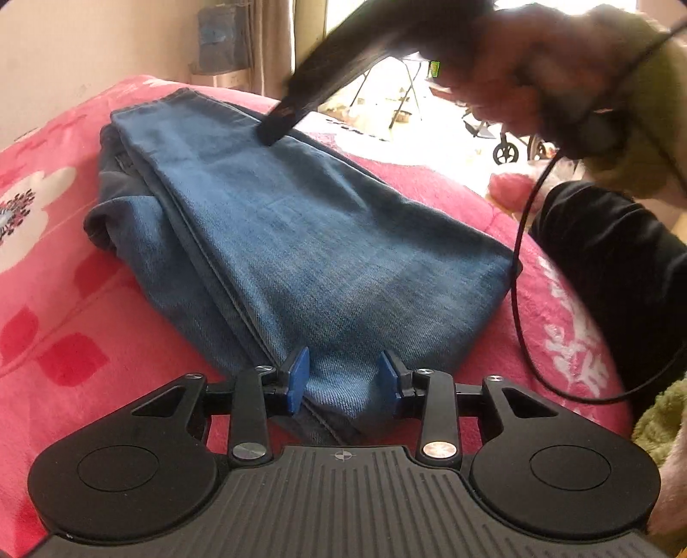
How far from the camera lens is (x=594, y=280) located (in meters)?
0.204

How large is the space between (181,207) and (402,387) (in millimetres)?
174

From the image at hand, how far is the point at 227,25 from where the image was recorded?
110.0 centimetres

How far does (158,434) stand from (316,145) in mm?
284

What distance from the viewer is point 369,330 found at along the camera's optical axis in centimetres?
16.1

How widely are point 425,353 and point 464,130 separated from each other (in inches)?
83.25

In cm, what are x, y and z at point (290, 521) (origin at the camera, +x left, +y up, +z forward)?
(0.9, -3.9, 4.1)

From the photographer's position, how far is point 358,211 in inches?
8.91

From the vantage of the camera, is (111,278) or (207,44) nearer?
(111,278)

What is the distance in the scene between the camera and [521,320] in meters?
0.188

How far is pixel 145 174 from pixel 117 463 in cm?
24.7

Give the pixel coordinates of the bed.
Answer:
(65, 301)

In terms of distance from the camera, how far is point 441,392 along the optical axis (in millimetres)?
86

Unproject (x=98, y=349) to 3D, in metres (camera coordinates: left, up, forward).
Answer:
(0.143, -0.040, 0.143)

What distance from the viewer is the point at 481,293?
0.183m

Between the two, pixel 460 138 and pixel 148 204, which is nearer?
pixel 148 204

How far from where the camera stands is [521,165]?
47.58 inches

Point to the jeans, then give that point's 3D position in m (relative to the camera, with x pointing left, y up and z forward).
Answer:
(318, 241), at (0.016, 0.025, 0.204)

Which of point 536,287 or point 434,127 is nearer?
point 536,287
